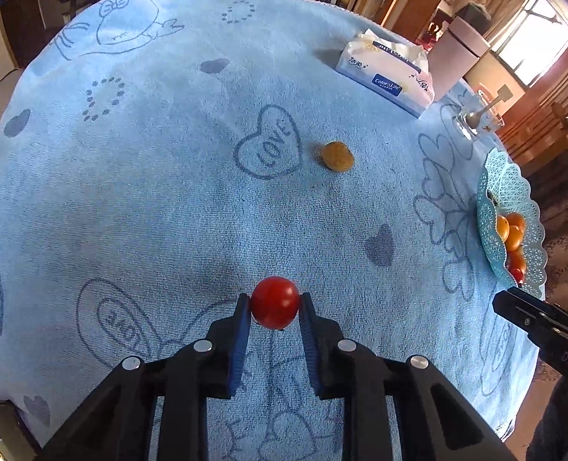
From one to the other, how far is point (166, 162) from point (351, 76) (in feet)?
0.780

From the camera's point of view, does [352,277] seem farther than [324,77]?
No

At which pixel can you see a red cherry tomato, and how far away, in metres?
[275,302], 0.110 metres

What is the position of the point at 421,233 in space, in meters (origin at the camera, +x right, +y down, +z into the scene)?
(0.133, 0.002, 0.205)

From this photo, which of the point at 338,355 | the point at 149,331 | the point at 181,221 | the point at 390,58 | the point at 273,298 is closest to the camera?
the point at 338,355

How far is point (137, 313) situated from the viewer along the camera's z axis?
0.133 m

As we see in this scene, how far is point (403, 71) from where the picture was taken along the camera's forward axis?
219 mm

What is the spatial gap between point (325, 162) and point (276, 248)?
0.083 metres

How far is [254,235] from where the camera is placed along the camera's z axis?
0.168m

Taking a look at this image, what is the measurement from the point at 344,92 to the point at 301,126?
0.088 metres

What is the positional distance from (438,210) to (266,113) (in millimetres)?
202

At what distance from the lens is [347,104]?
231mm

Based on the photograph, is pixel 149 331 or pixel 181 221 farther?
pixel 181 221

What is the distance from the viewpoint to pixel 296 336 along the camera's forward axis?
0.502 ft

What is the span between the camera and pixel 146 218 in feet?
0.500

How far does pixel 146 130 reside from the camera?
0.562ft

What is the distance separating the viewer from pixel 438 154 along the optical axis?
248 millimetres

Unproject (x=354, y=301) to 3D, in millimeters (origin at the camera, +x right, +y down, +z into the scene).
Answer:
(54, 53, 170)

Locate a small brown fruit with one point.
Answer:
(338, 156)
